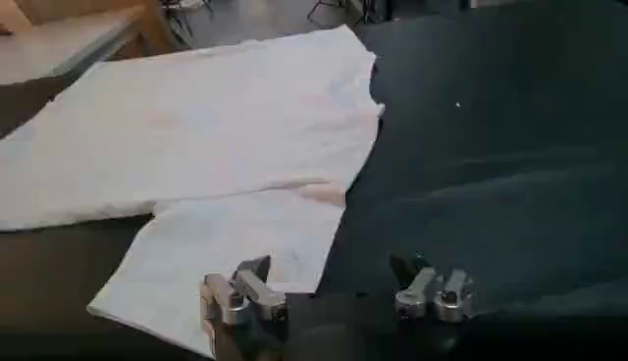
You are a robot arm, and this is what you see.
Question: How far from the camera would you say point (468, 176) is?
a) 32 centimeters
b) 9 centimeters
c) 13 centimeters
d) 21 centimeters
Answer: a

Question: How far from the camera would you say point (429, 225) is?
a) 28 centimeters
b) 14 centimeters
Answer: a

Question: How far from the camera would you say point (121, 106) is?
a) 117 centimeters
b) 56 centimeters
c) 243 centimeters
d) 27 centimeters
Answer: b

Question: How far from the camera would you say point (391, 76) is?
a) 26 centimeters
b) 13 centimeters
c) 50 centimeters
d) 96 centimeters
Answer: c

